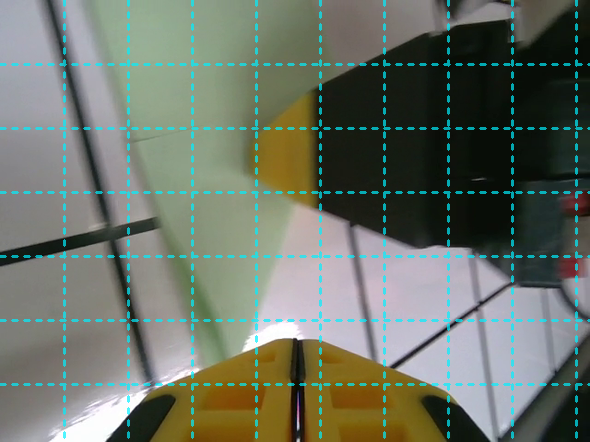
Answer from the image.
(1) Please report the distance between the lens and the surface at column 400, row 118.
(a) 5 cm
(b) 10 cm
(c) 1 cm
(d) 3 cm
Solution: (b) 10 cm
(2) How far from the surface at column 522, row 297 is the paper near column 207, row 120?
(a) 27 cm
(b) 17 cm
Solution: (a) 27 cm
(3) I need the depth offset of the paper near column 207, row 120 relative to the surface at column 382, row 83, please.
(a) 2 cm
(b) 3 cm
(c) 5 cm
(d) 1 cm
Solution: (b) 3 cm
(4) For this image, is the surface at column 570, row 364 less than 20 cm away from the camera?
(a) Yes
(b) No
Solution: (b) No
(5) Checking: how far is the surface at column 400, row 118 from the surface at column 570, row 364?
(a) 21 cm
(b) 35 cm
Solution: (b) 35 cm
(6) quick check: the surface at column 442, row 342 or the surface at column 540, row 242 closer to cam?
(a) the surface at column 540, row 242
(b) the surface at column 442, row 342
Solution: (a) the surface at column 540, row 242
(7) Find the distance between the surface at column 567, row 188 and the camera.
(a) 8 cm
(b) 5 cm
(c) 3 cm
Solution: (a) 8 cm
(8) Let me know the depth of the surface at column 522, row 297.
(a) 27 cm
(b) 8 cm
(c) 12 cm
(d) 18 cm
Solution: (a) 27 cm
